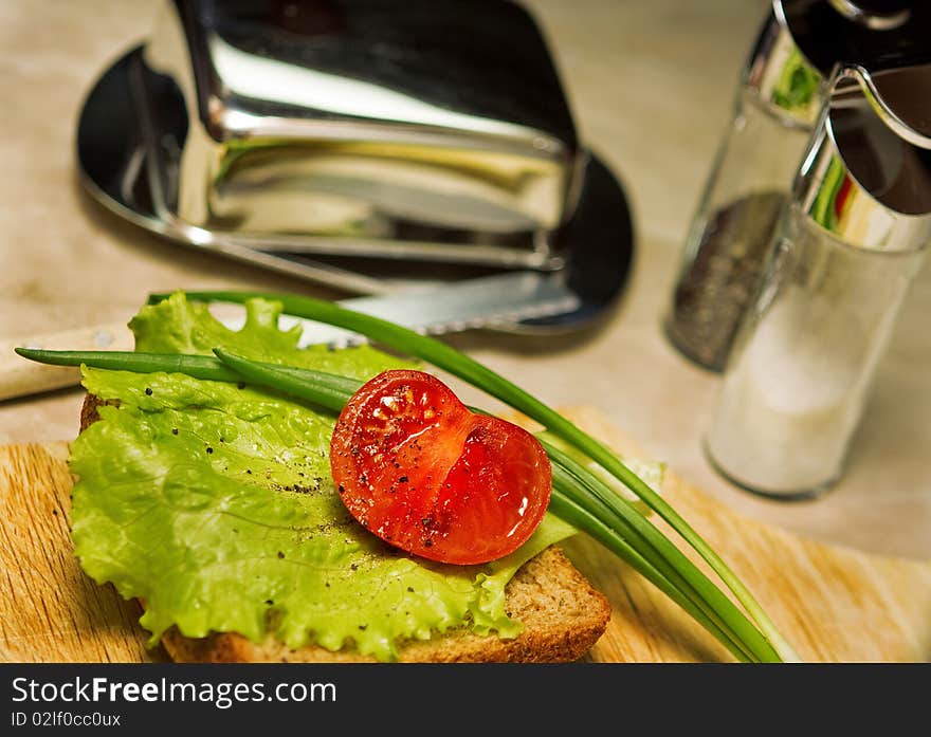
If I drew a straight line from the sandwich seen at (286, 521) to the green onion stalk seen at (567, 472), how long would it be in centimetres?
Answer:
6.3 cm
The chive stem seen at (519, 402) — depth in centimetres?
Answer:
38.1 cm
